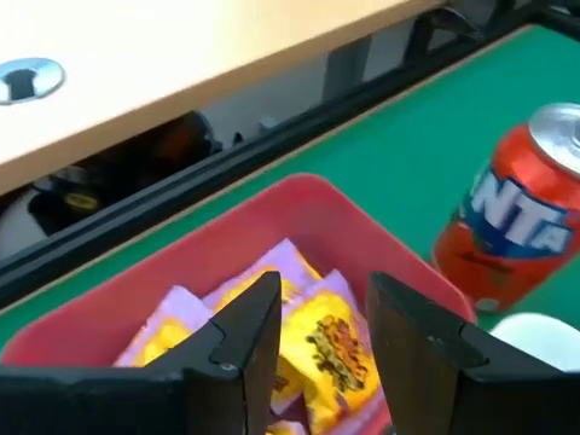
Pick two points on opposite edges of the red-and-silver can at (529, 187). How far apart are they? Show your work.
Actual size ≈ 6.4 cm
Opposite edges: (498, 146), (579, 251)
Apparent size = √((579 - 498)² + (251 - 146)²) = 133 px
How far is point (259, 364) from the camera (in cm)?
7.0
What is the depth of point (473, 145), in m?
0.364
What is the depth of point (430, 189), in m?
0.328
